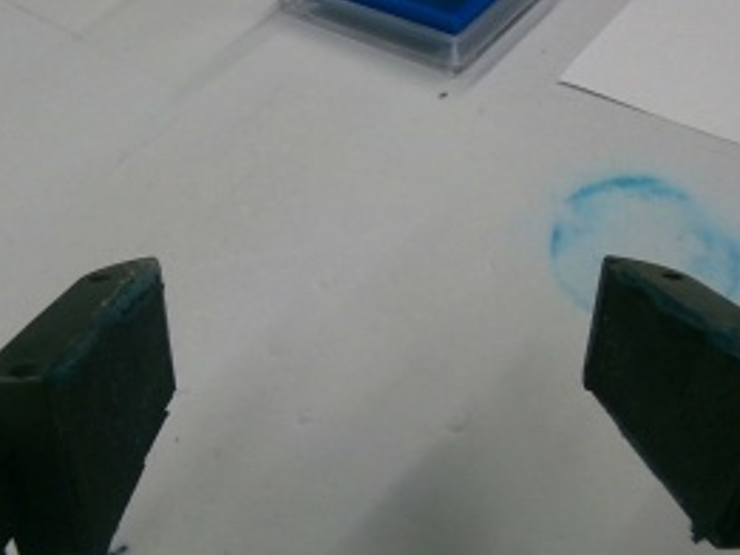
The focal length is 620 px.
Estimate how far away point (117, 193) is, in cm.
20.4
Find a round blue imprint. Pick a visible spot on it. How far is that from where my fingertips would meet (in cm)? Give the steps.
Where the fingertips would meet: at (376, 310), depth ≈ 10.8 cm
Round blue imprint: at (633, 216), depth ≈ 16.4 cm
Forward = object depth - fingertip depth = 16.4 - 10.8 = 5.6 cm
Right of the fingertips ≈ 7.1 cm
Down from the fingertips ≈ -2.8 cm
Total distance = √(forward² + right² + down²) = √(5.6² + 7.1² + (-2.8)²) = 9.5 cm
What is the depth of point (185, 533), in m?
0.140
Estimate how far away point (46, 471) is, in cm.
7.2
